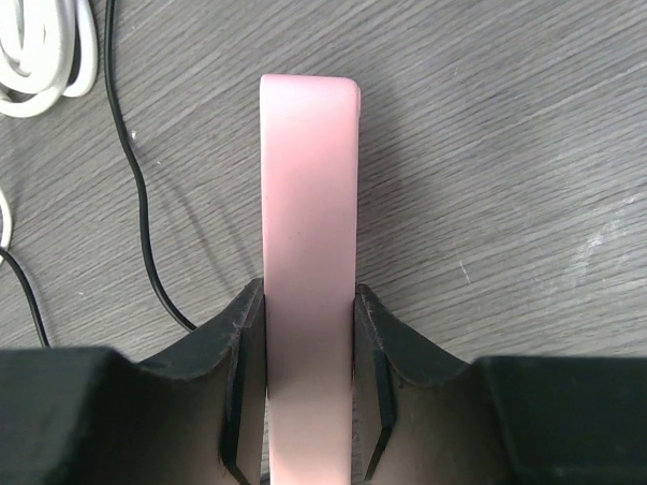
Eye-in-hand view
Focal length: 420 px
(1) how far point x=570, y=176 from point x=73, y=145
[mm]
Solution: 223 mm.
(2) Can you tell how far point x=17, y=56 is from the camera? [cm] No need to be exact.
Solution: 19 cm.
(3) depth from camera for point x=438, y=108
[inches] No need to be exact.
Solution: 6 in.
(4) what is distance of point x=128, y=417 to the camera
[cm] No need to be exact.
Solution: 4 cm.
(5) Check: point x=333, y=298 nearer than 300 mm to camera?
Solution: Yes.
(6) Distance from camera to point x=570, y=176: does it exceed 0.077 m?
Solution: Yes.
